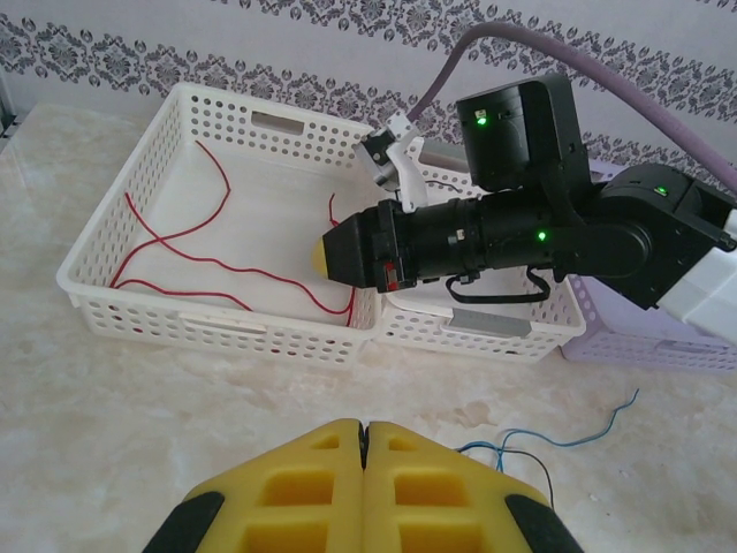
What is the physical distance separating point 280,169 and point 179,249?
194mm

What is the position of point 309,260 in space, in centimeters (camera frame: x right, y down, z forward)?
(-5.9, -2.2, 51.9)

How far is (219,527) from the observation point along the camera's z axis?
0.057m

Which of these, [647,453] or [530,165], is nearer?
[530,165]

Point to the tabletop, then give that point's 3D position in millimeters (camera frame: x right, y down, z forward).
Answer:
(173,392), at (-160, 95, 385)

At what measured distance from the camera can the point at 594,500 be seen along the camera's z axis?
41.6cm

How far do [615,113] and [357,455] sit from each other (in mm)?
785

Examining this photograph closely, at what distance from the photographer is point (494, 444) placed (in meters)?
0.428

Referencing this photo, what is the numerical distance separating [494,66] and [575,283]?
1.058 feet

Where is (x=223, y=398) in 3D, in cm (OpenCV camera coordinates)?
(-11.9, 10.2, 39.2)

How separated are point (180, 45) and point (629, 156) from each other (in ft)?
2.329

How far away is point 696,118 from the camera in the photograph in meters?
0.713

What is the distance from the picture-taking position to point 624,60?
0.630 metres

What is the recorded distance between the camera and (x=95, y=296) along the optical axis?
334 millimetres

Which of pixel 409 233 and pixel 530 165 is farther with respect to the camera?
pixel 409 233

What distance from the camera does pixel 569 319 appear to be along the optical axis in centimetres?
46.4

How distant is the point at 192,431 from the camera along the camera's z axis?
14.47 inches

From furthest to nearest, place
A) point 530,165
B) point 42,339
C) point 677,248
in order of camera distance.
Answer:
1. point 42,339
2. point 530,165
3. point 677,248
